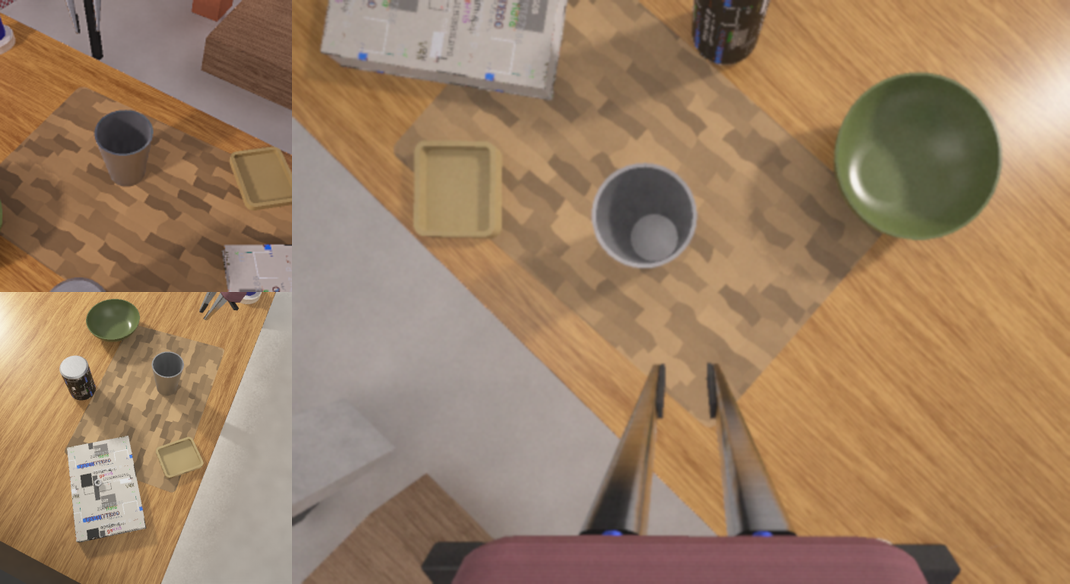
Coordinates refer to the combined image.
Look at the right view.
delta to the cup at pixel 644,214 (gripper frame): Left: 45 millimeters, up: 19 millimeters, forward: 225 millimeters.
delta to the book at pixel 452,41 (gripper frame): Left: 243 millimeters, up: 182 millimeters, forward: 293 millimeters.
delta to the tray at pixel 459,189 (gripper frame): Left: 248 millimeters, up: 43 millimeters, forward: 240 millimeters.
